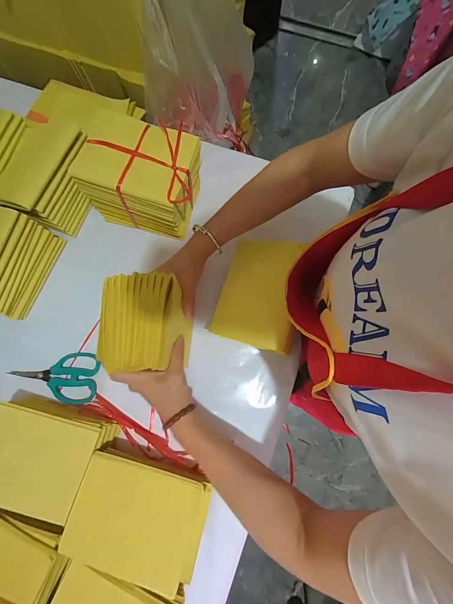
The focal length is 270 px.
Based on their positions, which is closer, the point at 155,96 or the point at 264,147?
the point at 155,96

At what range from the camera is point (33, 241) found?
1.488 ft

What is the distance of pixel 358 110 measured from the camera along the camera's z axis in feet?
5.654

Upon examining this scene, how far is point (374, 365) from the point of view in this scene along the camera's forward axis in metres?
0.194

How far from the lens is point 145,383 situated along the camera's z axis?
13.71 inches

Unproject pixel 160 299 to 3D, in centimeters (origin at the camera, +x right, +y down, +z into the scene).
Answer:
(-7.8, -0.4, 31.5)

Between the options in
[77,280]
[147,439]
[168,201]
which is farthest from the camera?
[77,280]

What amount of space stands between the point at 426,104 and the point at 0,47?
897 millimetres

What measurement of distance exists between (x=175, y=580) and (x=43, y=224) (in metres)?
0.571

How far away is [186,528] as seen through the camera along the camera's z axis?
1.342ft

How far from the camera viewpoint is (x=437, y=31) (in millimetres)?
1356

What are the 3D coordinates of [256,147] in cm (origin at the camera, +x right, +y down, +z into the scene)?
(17.5, -91.8, 157.5)

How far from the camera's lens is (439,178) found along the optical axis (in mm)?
186

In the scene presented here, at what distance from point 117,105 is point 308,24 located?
2.086m

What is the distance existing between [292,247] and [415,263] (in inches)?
8.27

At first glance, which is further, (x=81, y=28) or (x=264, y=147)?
(x=264, y=147)

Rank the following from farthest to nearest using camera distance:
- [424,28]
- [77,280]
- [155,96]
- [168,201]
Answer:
[424,28] > [77,280] > [155,96] > [168,201]

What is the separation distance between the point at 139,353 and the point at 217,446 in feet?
0.500

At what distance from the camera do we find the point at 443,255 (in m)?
0.162

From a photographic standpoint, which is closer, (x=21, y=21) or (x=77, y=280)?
(x=21, y=21)

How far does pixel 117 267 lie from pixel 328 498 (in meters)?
1.343

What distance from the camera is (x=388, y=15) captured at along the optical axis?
154.8cm

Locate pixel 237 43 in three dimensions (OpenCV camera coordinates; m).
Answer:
(0.030, -0.697, 0.716)
